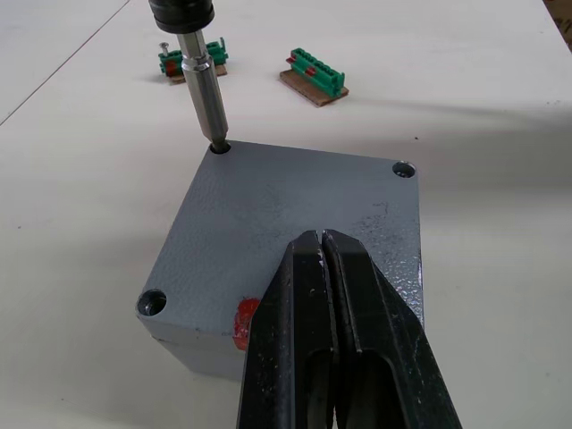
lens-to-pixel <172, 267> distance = 0.098 m
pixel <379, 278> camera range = 0.075 m
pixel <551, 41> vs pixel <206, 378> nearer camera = Pixel <206, 378>
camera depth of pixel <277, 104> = 0.231 m
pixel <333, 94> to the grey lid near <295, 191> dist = 0.140 m
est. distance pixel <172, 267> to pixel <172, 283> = 0.005 m
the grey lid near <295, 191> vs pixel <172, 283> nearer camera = Pixel <172, 283>
